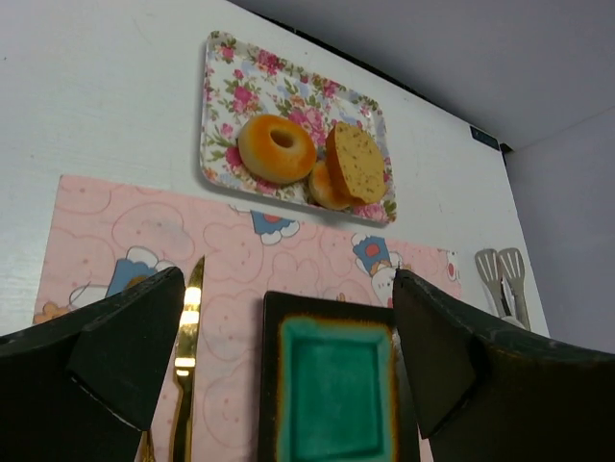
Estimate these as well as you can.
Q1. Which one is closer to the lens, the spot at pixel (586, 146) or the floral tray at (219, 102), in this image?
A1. the floral tray at (219, 102)

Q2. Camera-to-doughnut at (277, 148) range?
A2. approximately 42.4 cm

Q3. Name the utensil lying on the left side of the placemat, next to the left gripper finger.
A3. It is a gold-coloured knife.

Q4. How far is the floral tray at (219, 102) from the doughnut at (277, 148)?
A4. approximately 9.6 cm

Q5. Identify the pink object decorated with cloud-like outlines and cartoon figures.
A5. It is a placemat.

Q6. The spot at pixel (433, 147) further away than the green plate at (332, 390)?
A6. yes

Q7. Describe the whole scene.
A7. A white table is set with a pink patterned placemat, a square green dish with a dark rim and some cutlery. Behind the placemat, a tray with a flower pattern holds pieces of bread, including a ring-shaped one. Two dark gripper fingers reach in from the bottom of the view, and a plain pale wall stands beyond the table.

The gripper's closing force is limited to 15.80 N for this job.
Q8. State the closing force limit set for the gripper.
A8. The gripper's closing force limit is 15.80 N.

